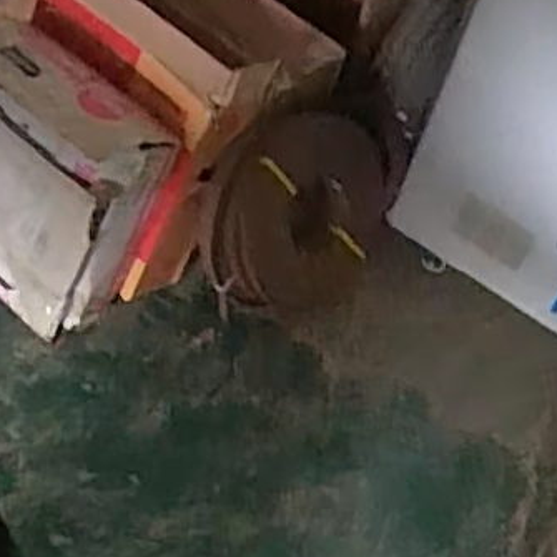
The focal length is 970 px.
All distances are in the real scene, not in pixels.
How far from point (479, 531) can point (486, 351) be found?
1.111ft

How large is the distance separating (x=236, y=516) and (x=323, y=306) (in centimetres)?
42.6

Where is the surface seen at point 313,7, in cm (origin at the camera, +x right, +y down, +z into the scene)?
(6.4, -49.6, 175.9)

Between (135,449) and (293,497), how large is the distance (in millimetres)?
269

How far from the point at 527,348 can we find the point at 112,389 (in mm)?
747

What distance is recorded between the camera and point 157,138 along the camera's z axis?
4.631 ft

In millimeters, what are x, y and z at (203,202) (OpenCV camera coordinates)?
(-126, -129, 1620)

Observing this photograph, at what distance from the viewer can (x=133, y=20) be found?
1.587 metres

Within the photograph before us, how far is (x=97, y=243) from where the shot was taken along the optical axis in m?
1.552

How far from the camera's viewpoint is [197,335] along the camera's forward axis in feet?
5.734

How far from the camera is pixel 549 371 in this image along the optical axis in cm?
174.3

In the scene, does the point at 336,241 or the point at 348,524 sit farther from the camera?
the point at 336,241

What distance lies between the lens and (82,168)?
150.9cm

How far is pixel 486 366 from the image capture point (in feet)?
5.801

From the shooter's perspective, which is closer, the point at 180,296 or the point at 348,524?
the point at 348,524

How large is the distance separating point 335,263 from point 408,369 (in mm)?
238

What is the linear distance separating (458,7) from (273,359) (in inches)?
27.00

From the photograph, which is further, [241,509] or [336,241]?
[336,241]

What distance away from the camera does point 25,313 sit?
5.578 ft

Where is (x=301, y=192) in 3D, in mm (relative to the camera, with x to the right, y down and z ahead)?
(41, -153, 1708)

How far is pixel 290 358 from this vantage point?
1774mm
